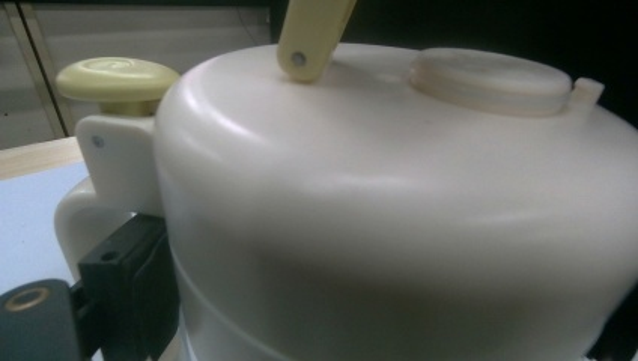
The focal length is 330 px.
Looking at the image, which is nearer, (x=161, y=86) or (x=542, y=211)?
(x=542, y=211)

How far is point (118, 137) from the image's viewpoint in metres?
0.071

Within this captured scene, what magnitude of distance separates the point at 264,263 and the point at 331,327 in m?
0.015

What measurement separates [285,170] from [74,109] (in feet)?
4.704

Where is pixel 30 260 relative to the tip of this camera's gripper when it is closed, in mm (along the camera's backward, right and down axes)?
(-46, -152, 32)

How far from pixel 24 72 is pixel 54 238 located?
1.211 m

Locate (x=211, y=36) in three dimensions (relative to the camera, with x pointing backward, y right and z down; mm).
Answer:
(-1311, -435, -581)

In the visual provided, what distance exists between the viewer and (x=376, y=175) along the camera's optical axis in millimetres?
47

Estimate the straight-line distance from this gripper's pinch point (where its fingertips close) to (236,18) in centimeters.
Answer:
143.4

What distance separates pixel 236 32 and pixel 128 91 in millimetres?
1454

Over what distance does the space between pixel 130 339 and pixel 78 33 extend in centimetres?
135.7

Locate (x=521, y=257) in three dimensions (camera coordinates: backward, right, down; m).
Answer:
(-0.044, 0.027, 0.010)

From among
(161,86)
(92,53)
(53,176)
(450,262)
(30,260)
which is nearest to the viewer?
(450,262)

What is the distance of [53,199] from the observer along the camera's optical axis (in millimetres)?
200

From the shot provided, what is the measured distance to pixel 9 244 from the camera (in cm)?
16.7

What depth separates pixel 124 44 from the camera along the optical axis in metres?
1.158

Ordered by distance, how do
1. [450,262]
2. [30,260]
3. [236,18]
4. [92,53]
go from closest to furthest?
[450,262]
[30,260]
[92,53]
[236,18]

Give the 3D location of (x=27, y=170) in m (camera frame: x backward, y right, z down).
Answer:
(-0.265, -0.238, -0.008)

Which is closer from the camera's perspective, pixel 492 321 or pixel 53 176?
pixel 492 321

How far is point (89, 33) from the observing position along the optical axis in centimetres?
108.4

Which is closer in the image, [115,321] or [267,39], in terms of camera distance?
[115,321]

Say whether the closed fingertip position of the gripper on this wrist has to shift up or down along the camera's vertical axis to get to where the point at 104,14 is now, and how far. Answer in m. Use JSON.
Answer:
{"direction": "up", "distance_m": 0.566}

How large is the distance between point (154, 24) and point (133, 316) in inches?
54.65

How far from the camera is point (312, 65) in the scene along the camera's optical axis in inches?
2.55

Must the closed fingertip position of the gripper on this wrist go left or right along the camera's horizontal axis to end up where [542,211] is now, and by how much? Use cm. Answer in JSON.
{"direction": "right", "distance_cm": 2.2}

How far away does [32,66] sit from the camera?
3.366 ft

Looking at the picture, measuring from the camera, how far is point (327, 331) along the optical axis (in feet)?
0.170
